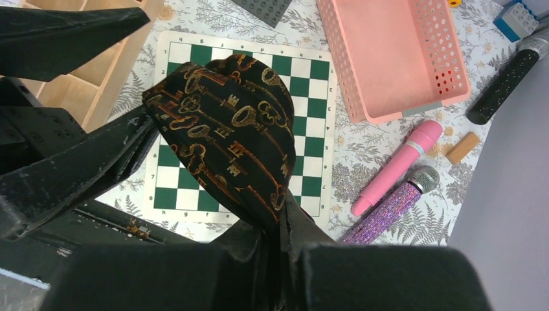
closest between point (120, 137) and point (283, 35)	Point (120, 137)
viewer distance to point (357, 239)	50.4 cm
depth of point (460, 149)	56.4 cm
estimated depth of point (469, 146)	56.6 cm
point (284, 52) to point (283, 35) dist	3.3 cm
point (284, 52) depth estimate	52.8 cm
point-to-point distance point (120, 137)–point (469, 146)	63.5 cm
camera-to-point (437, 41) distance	52.8 cm
